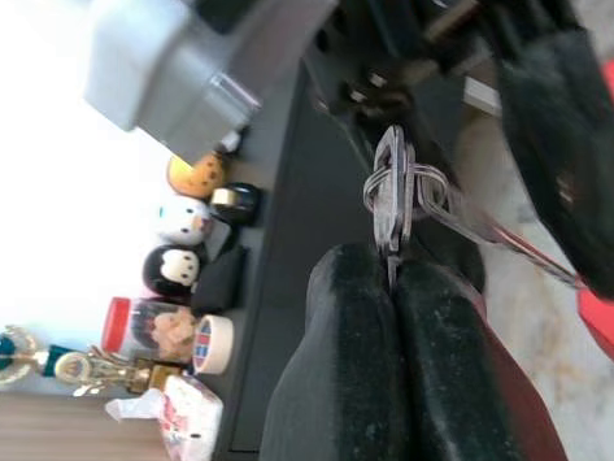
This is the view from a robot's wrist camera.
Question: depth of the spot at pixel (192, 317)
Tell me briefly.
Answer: The spot at pixel (192, 317) sits 97.1 centimetres from the camera.

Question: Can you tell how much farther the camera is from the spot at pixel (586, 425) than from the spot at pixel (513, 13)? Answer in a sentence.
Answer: How much farther the spot at pixel (586, 425) is than the spot at pixel (513, 13) from the camera: 72.6 centimetres.

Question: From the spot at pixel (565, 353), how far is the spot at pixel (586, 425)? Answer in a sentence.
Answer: A string stretched from the spot at pixel (565, 353) to the spot at pixel (586, 425) would measure 12.3 centimetres.

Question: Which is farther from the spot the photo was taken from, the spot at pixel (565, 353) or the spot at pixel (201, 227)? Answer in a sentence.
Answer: Between the spot at pixel (201, 227) and the spot at pixel (565, 353), the one that lies farther from the camera is the spot at pixel (201, 227).

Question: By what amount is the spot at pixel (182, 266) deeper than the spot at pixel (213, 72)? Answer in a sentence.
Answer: Taking the spot at pixel (213, 72) as the reference, the spot at pixel (182, 266) is farther away by 94.7 centimetres.

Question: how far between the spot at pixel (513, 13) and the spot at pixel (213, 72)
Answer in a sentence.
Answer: Between the spot at pixel (513, 13) and the spot at pixel (213, 72), the distance is 6.1 centimetres.

